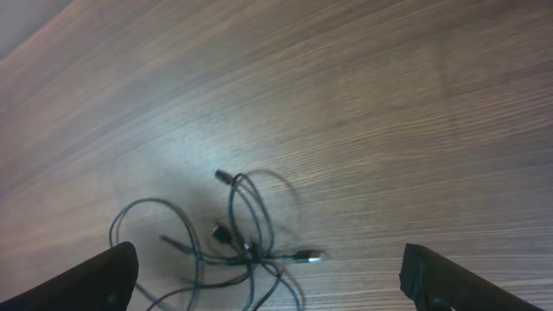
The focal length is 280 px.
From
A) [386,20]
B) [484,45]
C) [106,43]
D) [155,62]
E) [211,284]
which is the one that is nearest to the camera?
[484,45]

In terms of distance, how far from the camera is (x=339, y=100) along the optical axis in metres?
0.289

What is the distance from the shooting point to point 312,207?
302 mm

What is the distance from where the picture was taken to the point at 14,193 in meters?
0.541

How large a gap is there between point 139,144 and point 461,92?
39.5 cm

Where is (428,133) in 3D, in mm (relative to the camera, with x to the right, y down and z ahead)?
(143, -20, 257)

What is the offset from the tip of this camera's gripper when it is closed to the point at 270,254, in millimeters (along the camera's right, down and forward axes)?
(-4, 80, 228)

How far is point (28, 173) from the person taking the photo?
0.520 metres

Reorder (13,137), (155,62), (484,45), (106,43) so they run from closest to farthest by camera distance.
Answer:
(484,45) → (155,62) → (106,43) → (13,137)

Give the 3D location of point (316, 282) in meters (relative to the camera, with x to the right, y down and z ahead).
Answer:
(0.046, 0.138, 0.302)

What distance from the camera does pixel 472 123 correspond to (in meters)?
0.243

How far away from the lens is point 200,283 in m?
0.364

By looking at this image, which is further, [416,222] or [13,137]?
[13,137]

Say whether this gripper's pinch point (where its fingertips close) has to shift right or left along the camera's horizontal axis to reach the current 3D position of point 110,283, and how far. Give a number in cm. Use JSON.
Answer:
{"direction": "left", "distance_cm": 4.6}

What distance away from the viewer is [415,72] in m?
0.260

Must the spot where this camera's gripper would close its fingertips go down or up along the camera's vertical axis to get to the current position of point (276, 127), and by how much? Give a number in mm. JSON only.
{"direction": "up", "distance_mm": 66}

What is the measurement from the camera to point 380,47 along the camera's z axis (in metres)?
0.272

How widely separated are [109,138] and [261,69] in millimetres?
271

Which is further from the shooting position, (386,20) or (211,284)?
(211,284)

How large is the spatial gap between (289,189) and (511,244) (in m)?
0.202

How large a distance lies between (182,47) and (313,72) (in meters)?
0.185

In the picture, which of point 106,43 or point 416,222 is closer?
point 416,222

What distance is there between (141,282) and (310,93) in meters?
0.360

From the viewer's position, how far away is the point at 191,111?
0.365m

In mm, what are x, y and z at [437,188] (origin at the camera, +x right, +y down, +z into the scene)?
(150, 31, 255)

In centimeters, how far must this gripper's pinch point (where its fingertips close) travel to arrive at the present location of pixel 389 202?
21.0

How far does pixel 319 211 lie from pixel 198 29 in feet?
0.889
